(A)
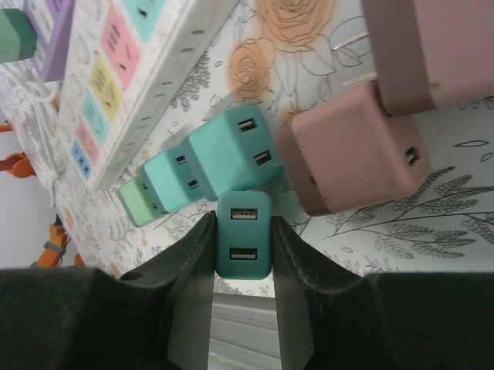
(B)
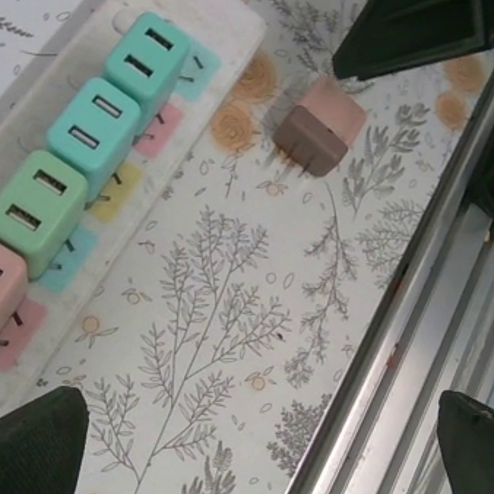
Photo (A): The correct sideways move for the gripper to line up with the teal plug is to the left.
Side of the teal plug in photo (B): left.
